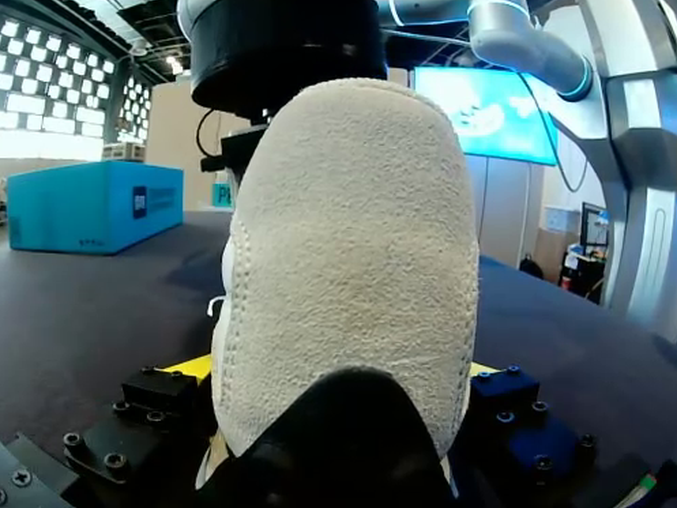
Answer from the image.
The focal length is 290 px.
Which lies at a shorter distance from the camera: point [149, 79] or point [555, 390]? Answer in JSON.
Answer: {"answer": "point [555, 390]"}
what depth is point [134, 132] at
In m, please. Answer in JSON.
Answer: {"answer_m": 4.97}
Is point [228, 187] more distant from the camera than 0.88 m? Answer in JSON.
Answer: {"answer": true}
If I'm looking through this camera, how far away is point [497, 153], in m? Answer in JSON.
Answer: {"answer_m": 1.60}
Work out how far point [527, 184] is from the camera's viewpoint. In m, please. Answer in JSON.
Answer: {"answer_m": 1.73}
